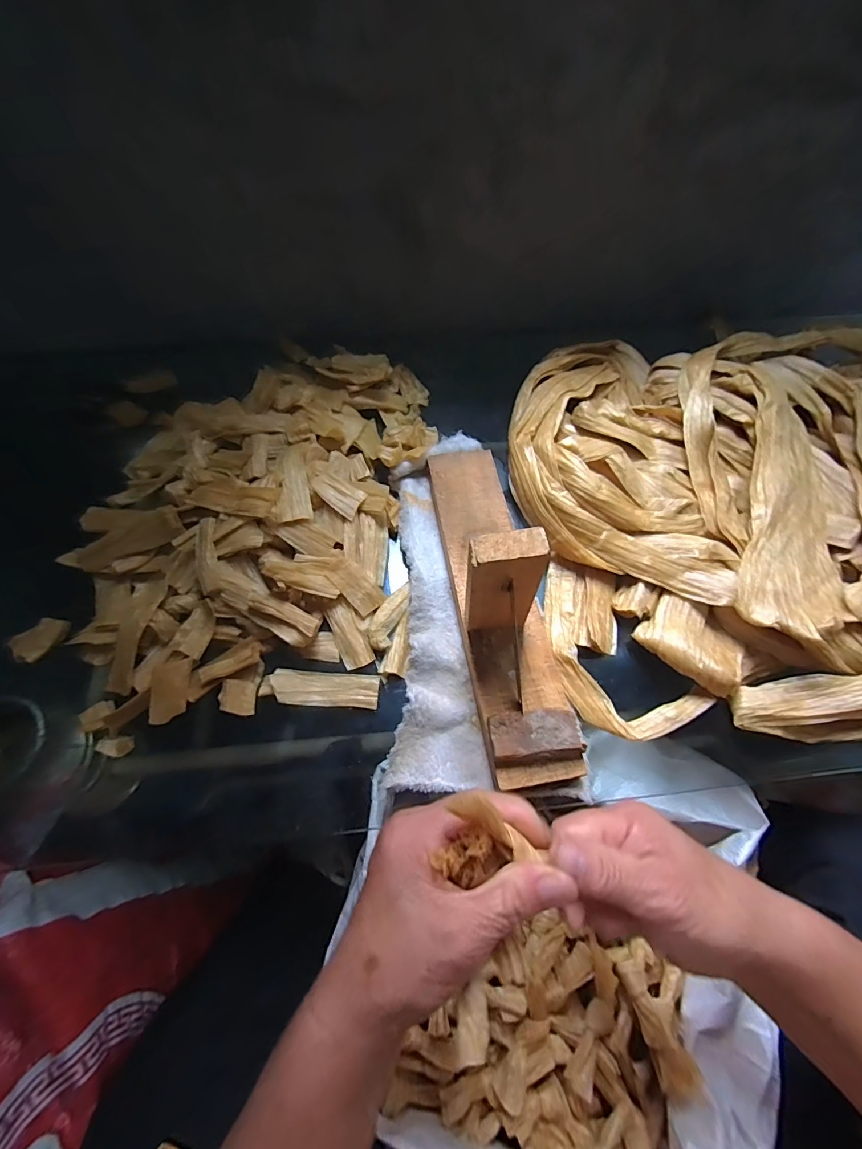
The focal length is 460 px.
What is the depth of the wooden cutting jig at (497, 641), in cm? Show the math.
Endpoints: (474, 449), (547, 785)
Real span ≈ 23.3 cm
Apparent span = √((547 - 474)² + (785 - 449)²) = 344 px
Depth = focal length × real span / apparent span = 460 × 23.3 / 344 = 31.2 cm
